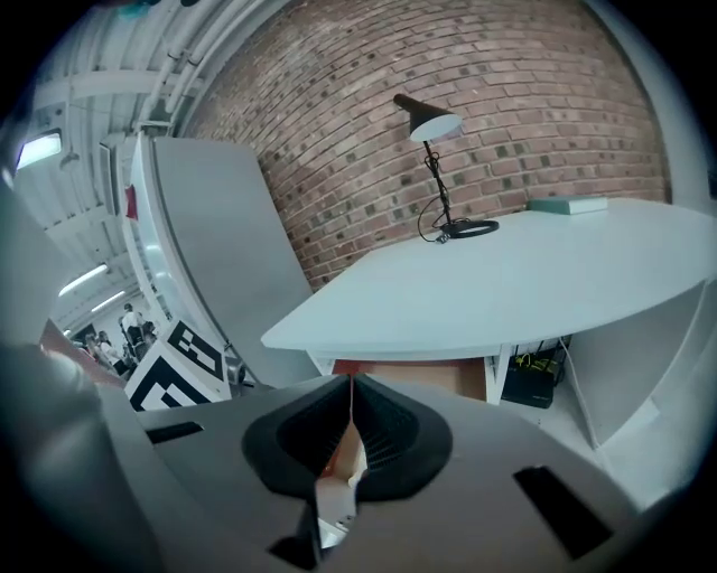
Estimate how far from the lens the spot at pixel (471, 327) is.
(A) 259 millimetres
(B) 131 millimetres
(B)
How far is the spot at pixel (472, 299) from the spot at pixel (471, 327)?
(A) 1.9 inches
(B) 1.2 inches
(A)
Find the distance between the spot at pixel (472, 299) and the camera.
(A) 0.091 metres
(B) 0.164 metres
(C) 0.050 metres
(B)
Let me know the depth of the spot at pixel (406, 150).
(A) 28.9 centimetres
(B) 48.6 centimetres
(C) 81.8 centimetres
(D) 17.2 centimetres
(B)
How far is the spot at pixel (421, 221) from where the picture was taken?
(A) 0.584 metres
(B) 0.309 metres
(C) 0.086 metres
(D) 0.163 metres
(A)
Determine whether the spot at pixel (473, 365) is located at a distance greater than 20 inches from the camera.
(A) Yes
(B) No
(B)
